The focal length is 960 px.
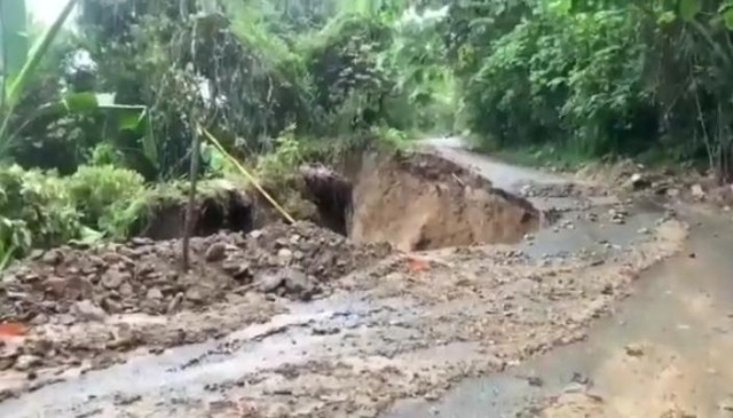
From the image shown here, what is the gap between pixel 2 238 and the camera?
5.60 m

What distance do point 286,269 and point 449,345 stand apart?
1507mm

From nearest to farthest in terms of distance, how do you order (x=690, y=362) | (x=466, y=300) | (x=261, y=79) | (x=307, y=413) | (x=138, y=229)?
(x=307, y=413) < (x=690, y=362) < (x=466, y=300) < (x=138, y=229) < (x=261, y=79)

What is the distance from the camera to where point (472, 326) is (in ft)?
13.7

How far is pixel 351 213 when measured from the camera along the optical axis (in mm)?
10227

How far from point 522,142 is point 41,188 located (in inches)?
241

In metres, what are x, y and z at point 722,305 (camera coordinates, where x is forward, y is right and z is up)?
(4.54, 1.68, -0.45)

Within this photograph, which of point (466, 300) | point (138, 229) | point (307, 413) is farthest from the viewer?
point (138, 229)

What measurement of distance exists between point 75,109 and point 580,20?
6021 mm

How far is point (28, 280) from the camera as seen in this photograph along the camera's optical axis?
4.65m

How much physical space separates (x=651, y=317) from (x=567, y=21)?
6.57 meters

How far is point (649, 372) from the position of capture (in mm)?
3535

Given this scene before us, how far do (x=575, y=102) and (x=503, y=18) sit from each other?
6.90ft

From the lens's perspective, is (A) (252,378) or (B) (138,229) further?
(B) (138,229)

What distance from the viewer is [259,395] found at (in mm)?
3254

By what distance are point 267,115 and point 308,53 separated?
119 centimetres

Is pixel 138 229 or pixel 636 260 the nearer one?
pixel 636 260

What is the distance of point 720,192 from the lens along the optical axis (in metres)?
7.44

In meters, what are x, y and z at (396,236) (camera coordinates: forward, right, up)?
(10.26, 0.32, -0.29)

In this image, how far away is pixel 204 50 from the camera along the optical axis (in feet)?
29.7

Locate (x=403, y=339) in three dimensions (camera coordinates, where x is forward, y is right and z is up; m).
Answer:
(4.02, 0.16, -0.55)

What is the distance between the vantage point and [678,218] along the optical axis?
6801 millimetres

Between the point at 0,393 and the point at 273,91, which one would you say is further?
the point at 273,91
